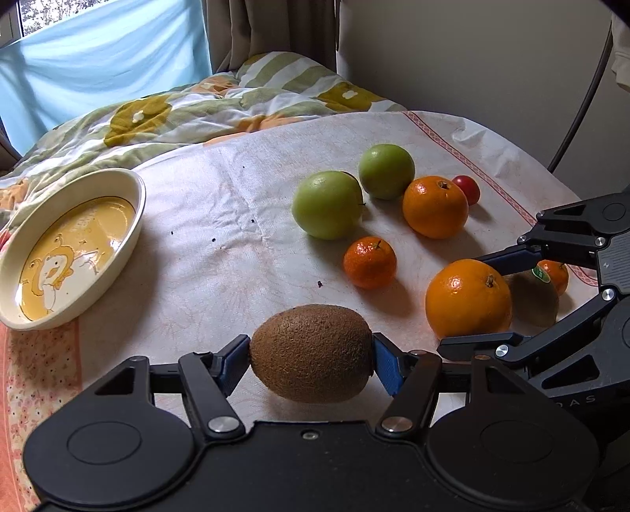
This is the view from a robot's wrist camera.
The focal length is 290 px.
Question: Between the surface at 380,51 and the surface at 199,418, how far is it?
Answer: The straight-line distance between the surface at 199,418 and the surface at 380,51 is 1.252 m.

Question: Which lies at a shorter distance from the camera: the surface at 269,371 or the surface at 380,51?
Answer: Of the surface at 269,371 and the surface at 380,51, the one in front from the camera's view is the surface at 269,371.

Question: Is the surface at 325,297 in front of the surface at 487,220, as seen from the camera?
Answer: yes

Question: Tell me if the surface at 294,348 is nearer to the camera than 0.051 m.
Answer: no

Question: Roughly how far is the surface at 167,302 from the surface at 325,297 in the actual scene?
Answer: The distance from the surface at 167,302 to the surface at 325,297 is 0.116 m.

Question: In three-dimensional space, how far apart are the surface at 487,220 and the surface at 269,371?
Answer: In the real scene, the surface at 487,220 and the surface at 269,371 are separated by 0.255 m, point to point.

